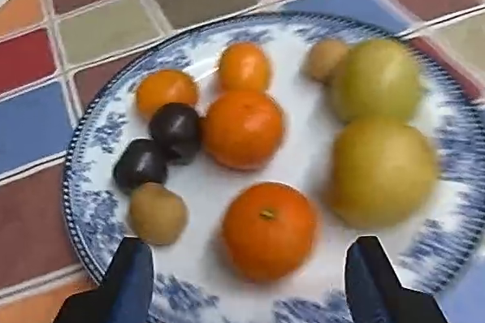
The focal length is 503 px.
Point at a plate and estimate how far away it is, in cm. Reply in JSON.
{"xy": [473, 173], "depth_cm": 22.3}
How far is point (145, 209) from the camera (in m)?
0.212
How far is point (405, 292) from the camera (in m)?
0.090
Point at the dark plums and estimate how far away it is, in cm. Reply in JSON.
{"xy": [174, 131], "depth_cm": 23.9}
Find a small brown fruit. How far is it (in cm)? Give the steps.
Location: (158, 212)
Edges: (130, 198), (182, 233)
Apparent size = sqrt((182 - 130)**2 + (233 - 198)**2) = 63 px
Physical size ~ 2.8 cm
Distance from the camera = focal length * physical size / apparent size = 503 * 2.8 / 63 = 22.4 cm
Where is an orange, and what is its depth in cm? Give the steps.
Location: (268, 230)
Edges: (231, 268), (305, 195)
Apparent size = sqrt((305 - 231)**2 + (268 - 195)**2) = 104 px
Physical size ~ 4.2 cm
Distance from the camera = focal length * physical size / apparent size = 503 * 4.2 / 104 = 20.3 cm
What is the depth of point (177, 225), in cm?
21.5
